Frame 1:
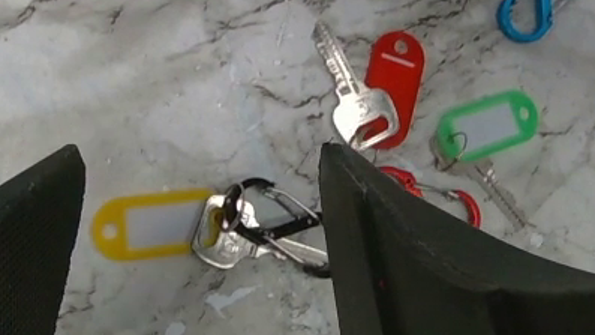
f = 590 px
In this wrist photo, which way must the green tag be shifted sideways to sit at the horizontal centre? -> left
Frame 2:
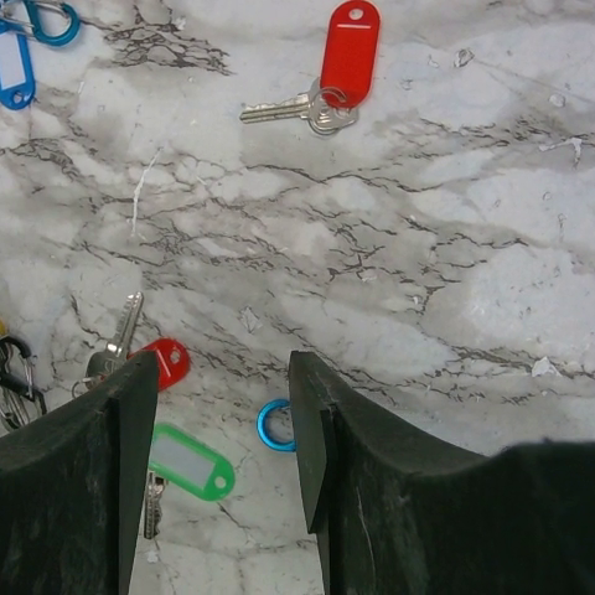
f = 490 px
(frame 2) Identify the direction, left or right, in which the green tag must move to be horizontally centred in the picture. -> right
